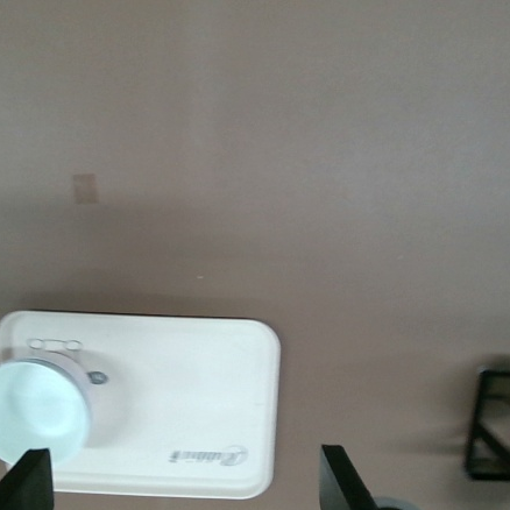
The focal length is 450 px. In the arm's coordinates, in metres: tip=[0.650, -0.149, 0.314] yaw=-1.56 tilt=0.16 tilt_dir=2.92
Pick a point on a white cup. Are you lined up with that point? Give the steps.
White cup: pixel (30, 402)
Where the gripper would land: (217, 269)
Offset right in the image: about -0.211 m
Offset up in the image: about -0.144 m
Image right, in the arm's axes = (cos(yaw), sin(yaw)) = (cos(-1.56), sin(-1.56)) = (0.011, -1.000)
Image up, in the arm's axes = (-sin(yaw), cos(yaw)) = (1.000, 0.011)
Move = offset right * image right + offset up * image up = -0.211 * (0.011, -1.000) + (-0.144) * (1.000, 0.011) = (-0.146, 0.209) m
New position = tip + move = (0.650, -0.149) + (-0.146, 0.209) = (0.504, 0.060) m
Distance to move = sqrt((-0.146)^2 + 0.209^2) = 0.255 m
Lined up (within 0.02 m)? 0.255 >= 0.02, so no
